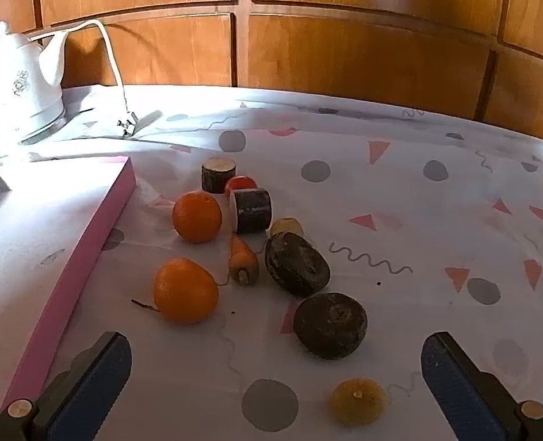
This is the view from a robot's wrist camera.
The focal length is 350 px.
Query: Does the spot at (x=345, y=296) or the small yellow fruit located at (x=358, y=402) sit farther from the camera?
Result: The spot at (x=345, y=296).
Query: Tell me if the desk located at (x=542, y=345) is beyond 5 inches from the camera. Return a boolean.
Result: True
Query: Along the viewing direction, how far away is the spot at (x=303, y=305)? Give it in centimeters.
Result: About 20.6 centimeters.
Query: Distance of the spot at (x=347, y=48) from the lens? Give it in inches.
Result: About 18.2 inches.
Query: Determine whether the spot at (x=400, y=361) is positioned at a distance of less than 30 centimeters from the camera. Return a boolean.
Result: True
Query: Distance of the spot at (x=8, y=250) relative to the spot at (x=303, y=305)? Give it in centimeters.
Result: About 25.3 centimeters.
